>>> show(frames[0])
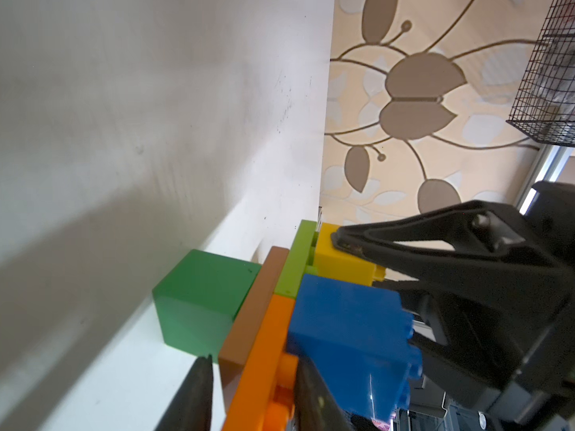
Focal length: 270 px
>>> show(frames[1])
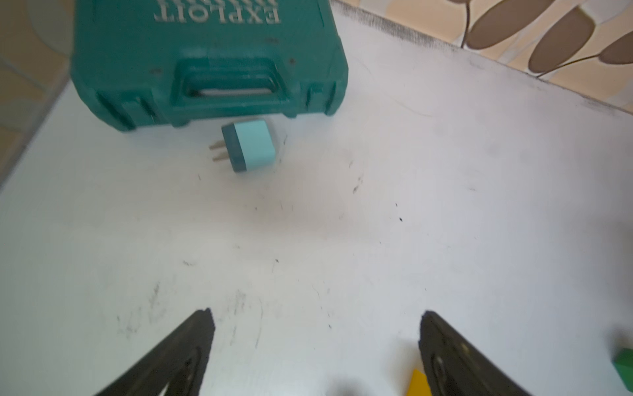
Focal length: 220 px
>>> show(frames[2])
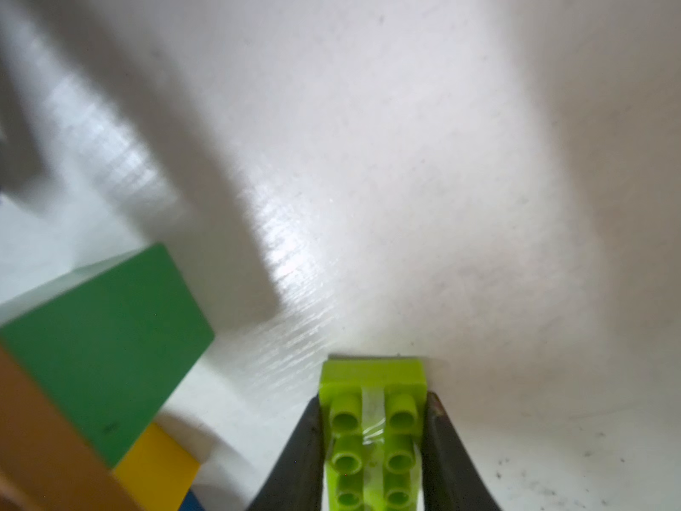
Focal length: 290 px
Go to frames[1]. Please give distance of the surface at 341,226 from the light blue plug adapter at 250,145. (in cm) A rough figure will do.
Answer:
Estimated: 12 cm.
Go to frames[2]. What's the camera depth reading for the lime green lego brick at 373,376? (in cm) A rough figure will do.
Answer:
It's about 9 cm away.
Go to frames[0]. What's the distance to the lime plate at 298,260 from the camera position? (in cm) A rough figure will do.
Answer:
About 13 cm from the camera.
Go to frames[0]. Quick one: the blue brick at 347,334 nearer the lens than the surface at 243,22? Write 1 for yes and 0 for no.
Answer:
1
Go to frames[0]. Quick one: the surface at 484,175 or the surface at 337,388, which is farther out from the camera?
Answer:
The surface at 484,175, by depth.
